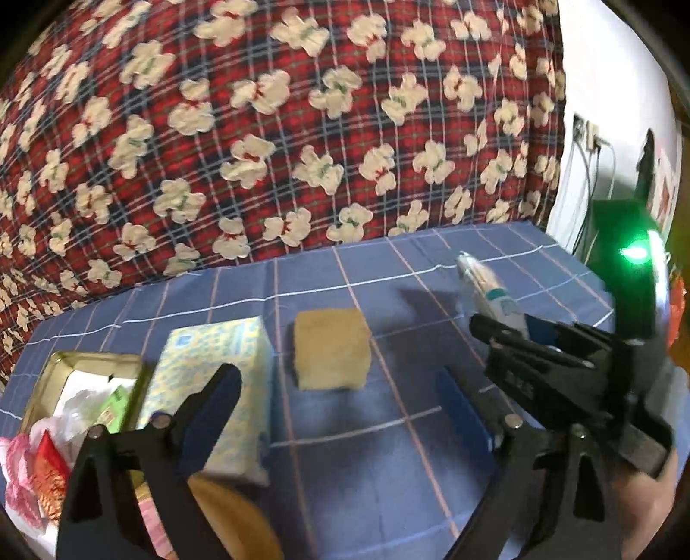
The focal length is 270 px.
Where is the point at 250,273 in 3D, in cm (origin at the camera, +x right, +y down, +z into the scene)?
(-12.4, -3.0, 36.4)

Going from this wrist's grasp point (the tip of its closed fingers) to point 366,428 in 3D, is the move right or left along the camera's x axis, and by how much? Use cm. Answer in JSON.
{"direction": "right", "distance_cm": 2.2}

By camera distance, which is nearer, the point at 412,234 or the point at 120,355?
the point at 120,355

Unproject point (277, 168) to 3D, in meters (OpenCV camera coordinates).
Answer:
(-0.080, -0.168, 0.317)

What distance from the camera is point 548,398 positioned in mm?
77

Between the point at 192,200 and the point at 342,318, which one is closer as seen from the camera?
the point at 342,318

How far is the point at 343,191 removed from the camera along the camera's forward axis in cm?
37.0

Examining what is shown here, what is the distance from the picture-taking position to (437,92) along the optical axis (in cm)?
28.9

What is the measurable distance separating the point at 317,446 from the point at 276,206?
0.311m

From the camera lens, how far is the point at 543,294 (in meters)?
0.280

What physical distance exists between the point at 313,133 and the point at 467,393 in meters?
0.339

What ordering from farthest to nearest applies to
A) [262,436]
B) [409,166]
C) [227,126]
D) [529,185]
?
[529,185], [409,166], [227,126], [262,436]

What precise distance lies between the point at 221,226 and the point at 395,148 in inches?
11.03

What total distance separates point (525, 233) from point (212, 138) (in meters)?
0.557

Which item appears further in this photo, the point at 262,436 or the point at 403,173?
the point at 403,173

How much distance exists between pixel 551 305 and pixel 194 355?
0.402m

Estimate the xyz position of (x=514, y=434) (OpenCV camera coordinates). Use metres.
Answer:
(0.056, 0.045, 0.061)

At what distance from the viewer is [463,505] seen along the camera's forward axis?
0.397ft

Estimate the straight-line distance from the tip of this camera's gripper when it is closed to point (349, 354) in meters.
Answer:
0.062

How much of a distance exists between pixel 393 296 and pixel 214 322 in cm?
21.6

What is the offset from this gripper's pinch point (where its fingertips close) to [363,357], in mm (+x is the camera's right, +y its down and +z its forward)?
(19, 11, 57)

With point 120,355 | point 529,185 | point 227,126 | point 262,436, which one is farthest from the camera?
point 529,185

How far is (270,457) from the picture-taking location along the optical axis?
0.535ft

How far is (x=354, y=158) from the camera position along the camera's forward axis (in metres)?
0.341

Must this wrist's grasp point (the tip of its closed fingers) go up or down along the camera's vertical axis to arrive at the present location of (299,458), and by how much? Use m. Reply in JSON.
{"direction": "down", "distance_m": 0.085}

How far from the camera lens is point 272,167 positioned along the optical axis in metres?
0.314

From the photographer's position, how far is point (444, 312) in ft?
0.905
